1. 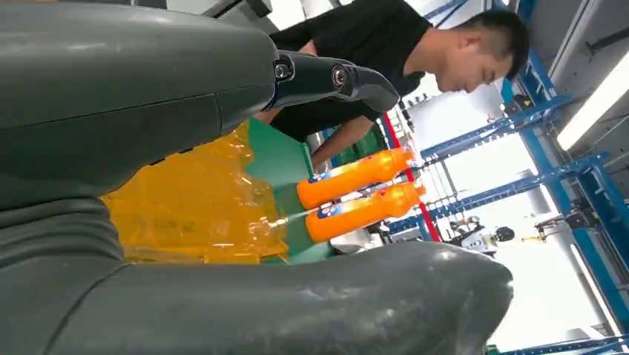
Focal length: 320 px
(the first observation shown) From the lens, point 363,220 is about 707mm away.
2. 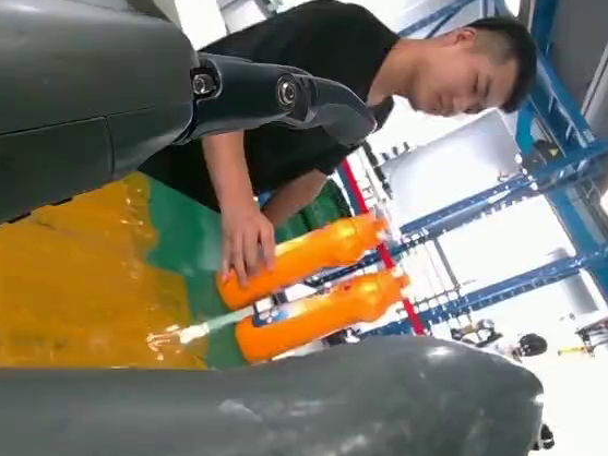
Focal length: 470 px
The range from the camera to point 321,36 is 857mm.
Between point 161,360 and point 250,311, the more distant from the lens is point 250,311.
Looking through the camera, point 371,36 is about 878mm away.
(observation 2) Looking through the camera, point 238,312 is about 785mm away.
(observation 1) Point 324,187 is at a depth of 761mm.
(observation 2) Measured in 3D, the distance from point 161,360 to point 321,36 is 626mm.
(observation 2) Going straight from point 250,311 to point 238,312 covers 25mm.
